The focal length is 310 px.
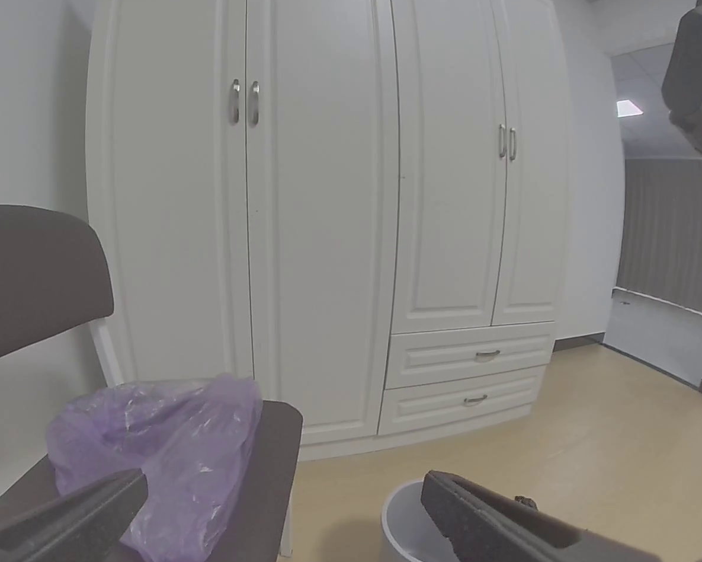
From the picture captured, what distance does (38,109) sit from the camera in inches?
21.12

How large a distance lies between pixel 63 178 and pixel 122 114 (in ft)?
1.19

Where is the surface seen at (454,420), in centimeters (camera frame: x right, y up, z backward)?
(40.6, -50.3, -107.6)

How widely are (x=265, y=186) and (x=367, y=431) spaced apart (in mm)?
805

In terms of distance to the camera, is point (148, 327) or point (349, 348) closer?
point (148, 327)

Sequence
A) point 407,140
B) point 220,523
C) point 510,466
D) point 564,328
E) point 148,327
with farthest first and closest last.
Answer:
point 564,328 > point 510,466 > point 407,140 > point 148,327 > point 220,523

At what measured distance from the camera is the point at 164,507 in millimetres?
174

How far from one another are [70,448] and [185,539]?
0.16 m

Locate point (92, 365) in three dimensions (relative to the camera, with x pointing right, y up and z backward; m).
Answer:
(-0.874, -0.269, -0.783)

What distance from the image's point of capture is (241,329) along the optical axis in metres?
0.75

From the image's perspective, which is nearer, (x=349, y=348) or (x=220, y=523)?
(x=220, y=523)

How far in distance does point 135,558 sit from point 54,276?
0.41 meters

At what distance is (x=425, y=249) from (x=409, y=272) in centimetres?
8.2

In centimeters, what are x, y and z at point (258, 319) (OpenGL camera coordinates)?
(-23.6, -9.6, -75.8)

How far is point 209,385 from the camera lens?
1.375ft

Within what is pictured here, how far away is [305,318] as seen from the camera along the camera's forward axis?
0.80m

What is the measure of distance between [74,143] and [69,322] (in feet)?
2.52

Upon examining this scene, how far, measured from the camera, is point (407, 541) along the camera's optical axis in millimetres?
585

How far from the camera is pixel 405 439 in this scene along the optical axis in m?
1.02

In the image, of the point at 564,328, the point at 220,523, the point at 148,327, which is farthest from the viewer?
the point at 564,328

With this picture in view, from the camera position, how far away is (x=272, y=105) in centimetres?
68.6

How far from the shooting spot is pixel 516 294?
1.06m
